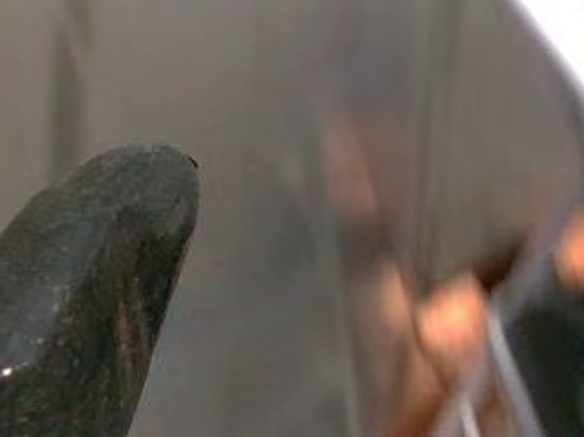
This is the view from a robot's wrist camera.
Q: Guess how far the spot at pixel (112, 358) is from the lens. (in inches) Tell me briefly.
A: The depth of the spot at pixel (112, 358) is 3.0 in.
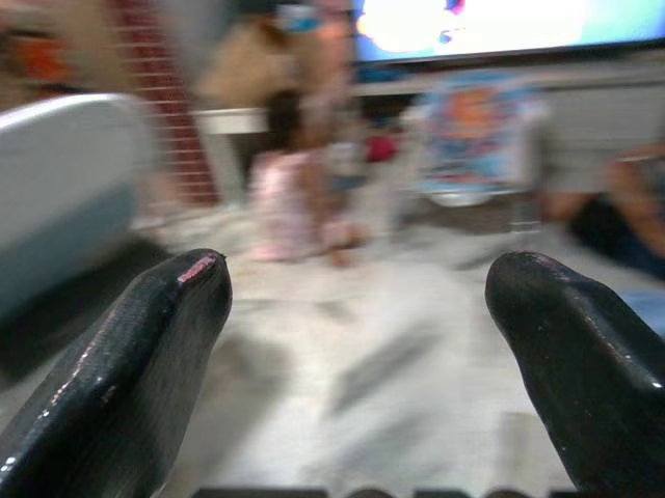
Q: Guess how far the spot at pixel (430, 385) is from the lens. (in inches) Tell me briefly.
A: The depth of the spot at pixel (430, 385) is 37.6 in.
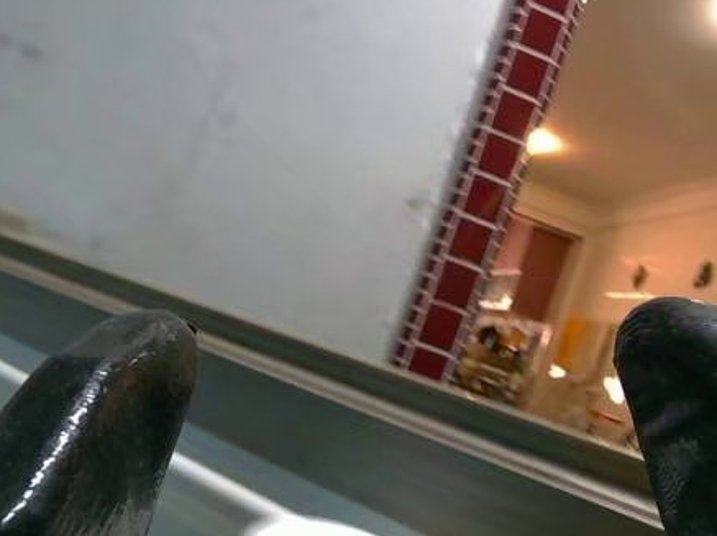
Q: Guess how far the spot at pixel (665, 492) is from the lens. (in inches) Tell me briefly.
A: The depth of the spot at pixel (665, 492) is 3.4 in.
